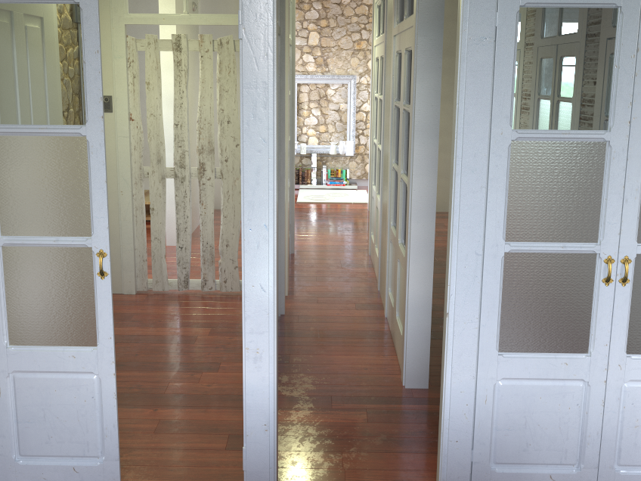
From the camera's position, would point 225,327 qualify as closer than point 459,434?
No

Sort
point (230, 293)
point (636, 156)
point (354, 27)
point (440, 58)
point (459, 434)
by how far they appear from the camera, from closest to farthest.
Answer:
point (636, 156) < point (459, 434) < point (440, 58) < point (230, 293) < point (354, 27)

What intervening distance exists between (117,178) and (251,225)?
10.4 ft

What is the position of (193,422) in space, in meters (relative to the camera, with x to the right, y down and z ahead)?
(-0.67, 0.96, 3.60)

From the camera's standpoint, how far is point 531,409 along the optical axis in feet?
9.03

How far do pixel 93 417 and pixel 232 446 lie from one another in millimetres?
839

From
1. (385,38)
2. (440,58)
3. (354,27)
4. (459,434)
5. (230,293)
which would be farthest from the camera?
(354,27)

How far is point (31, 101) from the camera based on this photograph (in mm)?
2461

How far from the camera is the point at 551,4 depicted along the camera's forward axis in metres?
2.36

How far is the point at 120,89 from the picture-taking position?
518cm

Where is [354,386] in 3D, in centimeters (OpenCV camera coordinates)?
(20, 86, 403)

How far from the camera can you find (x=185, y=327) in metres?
4.89

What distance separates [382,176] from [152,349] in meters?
2.28

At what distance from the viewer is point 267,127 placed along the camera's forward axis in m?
2.46

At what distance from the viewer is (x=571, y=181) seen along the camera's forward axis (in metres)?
2.53

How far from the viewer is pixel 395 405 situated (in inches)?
150

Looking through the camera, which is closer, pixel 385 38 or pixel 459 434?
pixel 459 434

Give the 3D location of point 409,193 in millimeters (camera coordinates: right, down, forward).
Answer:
(501, -263, 3774)

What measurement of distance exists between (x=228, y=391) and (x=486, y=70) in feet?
7.95

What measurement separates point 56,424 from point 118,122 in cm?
303

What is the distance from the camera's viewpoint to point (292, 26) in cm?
634

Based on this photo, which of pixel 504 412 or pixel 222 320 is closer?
pixel 504 412

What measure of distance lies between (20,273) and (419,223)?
6.86 feet
